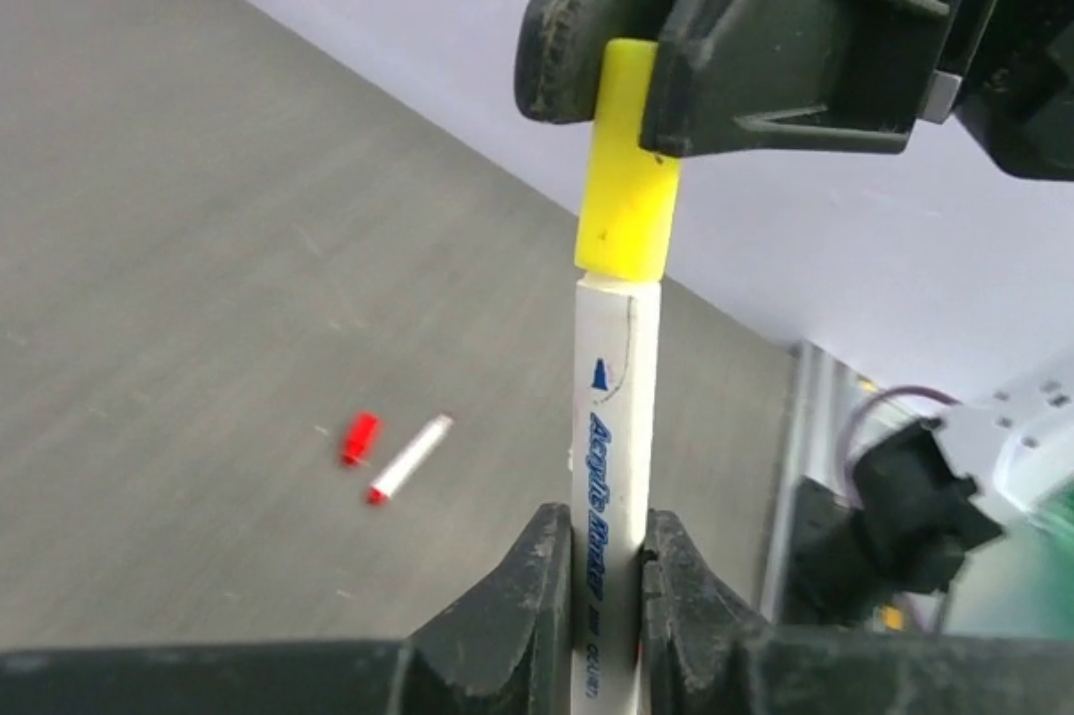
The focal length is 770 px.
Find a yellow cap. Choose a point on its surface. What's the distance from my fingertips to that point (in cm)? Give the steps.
Where the fingertips would meet: at (602, 522), depth ≈ 14.9 cm
Yellow cap: at (633, 176), depth ≈ 9.5 cm
Forward = object depth - fingertip depth = 9.5 - 14.9 = -5.4 cm
Right of the fingertips ≈ 0.5 cm
Down from the fingertips ≈ -4.9 cm
Total distance = √(forward² + right² + down²) = √((-5.4)² + 0.5² + (-4.9)²) = 7.3 cm
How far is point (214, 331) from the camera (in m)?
0.442
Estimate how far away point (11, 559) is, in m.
0.319
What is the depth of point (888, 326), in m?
0.743
